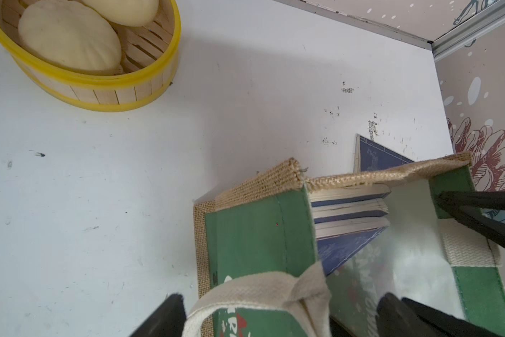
Lateral offset, tool tip to the white handle strap at (265, 291) (mm)?
7 millimeters to the left
